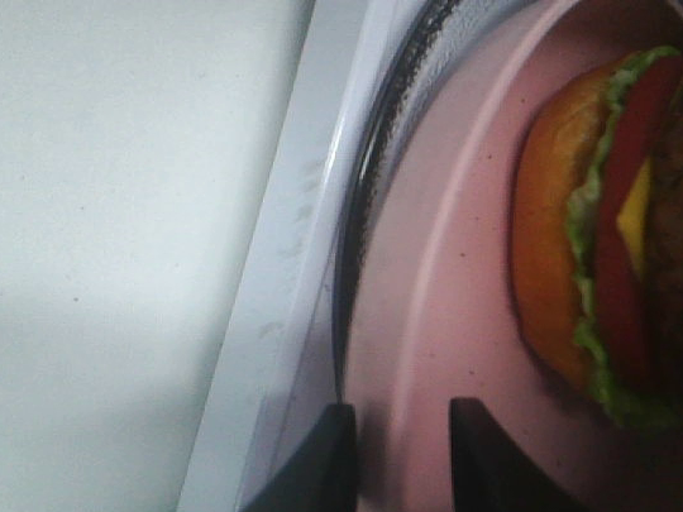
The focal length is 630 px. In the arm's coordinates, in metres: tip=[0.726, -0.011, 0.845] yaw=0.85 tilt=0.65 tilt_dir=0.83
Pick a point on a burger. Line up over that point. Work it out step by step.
Burger: pixel (657, 234)
Spot straight below the gripper: (277, 352)
Error right in the picture ≈ 0.074 m
Error up in the picture ≈ 0.030 m
Picture right, in the arm's axes = (cos(yaw), sin(yaw)) = (cos(0.85), sin(0.85)) = (0.660, 0.751)
Picture up, in the arm's axes = (-sin(yaw), cos(yaw)) = (-0.751, 0.660)
Move = error right · picture right + error up · picture up = 0.074 · (0.660, 0.751) + 0.030 · (-0.751, 0.660) = (0.026, 0.075) m
Target = tip + move = (0.726, -0.011) + (0.026, 0.075) = (0.752, 0.064) m
Length of the move = √(0.026² + 0.075²) = 0.079 m
Lined up before moving (within 0.02 m)? 0.079 ≥ 0.02, so no
